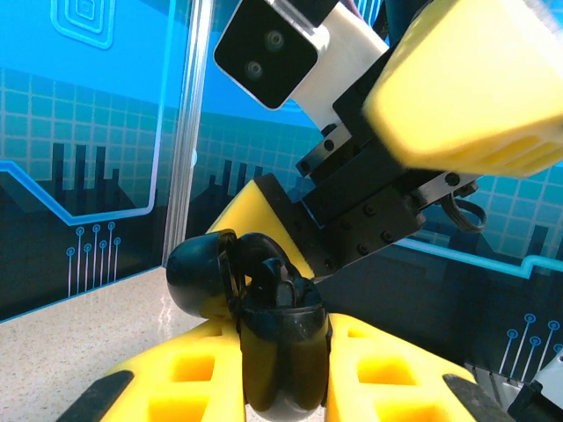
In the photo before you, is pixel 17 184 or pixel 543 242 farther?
pixel 543 242

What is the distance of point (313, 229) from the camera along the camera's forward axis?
0.182 m

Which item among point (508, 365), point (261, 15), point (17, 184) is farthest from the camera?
point (508, 365)

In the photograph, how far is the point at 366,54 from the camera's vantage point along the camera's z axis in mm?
155

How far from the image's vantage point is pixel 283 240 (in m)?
0.165

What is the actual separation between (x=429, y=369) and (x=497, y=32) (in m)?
0.063

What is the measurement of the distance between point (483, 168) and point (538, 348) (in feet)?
2.417

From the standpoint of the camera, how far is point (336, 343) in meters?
0.075

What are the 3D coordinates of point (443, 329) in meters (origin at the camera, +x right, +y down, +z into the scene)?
(0.326, 0.238, 0.682)

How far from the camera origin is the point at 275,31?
0.147 meters

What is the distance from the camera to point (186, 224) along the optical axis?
91.7 centimetres

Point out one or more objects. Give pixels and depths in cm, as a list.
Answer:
- open black charging case (275, 334): 7.1 cm

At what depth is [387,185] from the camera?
0.508 ft

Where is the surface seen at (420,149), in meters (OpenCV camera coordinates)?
(0.025, -0.011, 0.062)

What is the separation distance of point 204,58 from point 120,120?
0.265 m

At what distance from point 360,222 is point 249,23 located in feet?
0.339

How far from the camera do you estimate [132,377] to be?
63 millimetres

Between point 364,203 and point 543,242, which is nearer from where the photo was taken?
point 364,203
